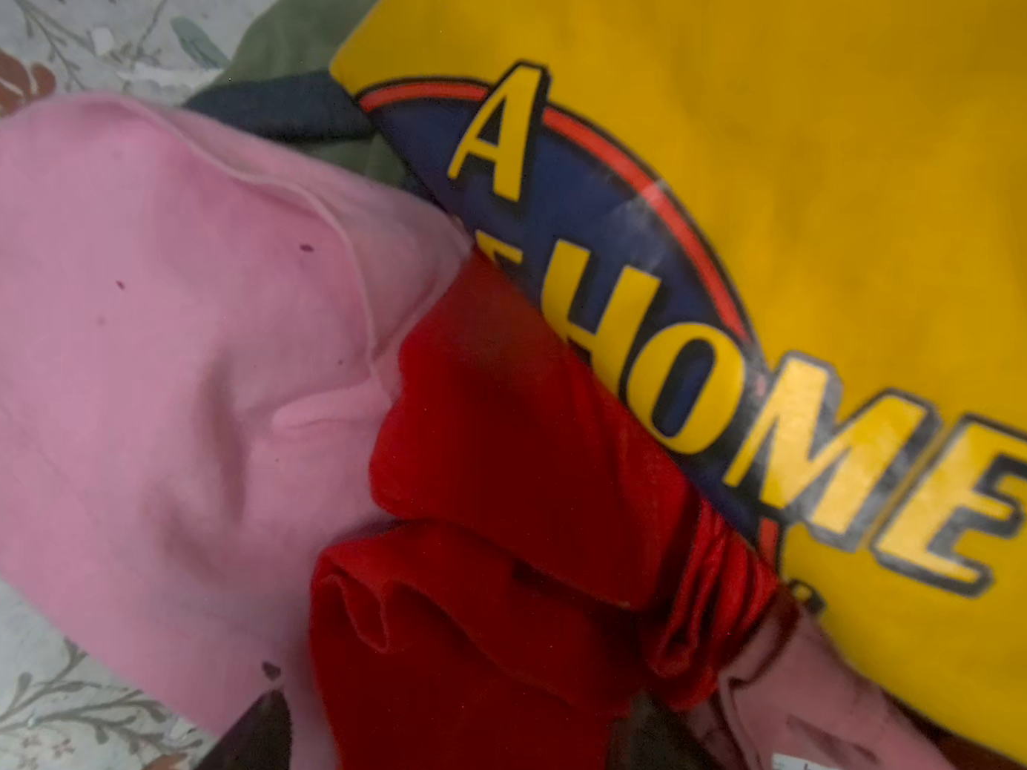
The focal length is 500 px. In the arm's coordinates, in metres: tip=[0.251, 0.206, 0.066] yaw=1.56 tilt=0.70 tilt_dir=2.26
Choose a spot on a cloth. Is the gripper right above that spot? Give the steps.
Cloth: pixel (470, 655)
Spot straight below the gripper: (400, 664)
Gap right in the image ≈ 0.017 m
Gap up in the image ≈ 0.000 m
Image right, in the arm's axes = (cos(yaw), sin(yaw)) = (cos(1.56), sin(1.56)) = (0.011, 1.000)
Image up, in the arm's axes = (-sin(yaw), cos(yaw)) = (-1.000, 0.011)
Move = gap right · image right + gap up · image up = 0.017 · (0.011, 1.000) + 0.000 · (-1.000, 0.011) = (0.000, 0.017) m
New position = tip + move = (0.251, 0.206) + (0.000, 0.017) = (0.251, 0.223) m
Distance to move = √(0.000² + 0.017²) = 0.017 m
Lined up (within 0.02 m)? 0.017 < 0.02, so yes
